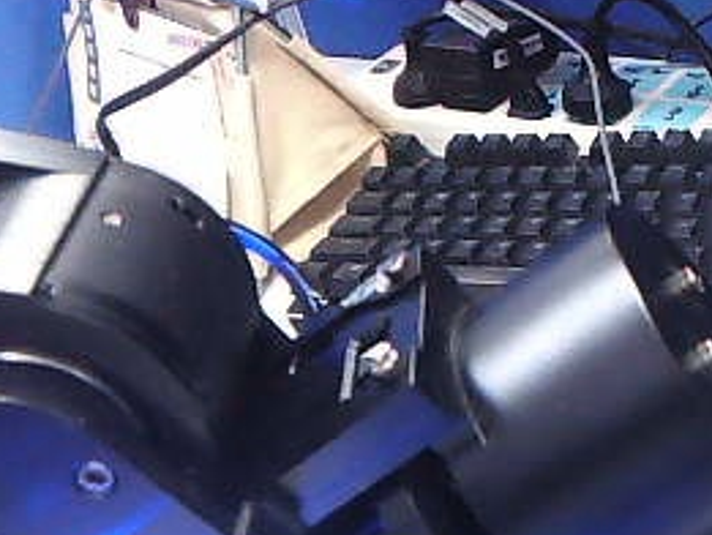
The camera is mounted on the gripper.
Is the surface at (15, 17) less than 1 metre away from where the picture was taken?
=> yes
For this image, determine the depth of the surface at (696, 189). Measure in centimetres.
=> 56.2 centimetres
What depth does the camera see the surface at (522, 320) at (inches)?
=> 7.8 inches
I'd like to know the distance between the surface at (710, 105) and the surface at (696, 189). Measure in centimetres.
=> 11.2 centimetres
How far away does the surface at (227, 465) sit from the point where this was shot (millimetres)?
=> 206 millimetres
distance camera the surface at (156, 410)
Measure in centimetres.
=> 19.3 centimetres
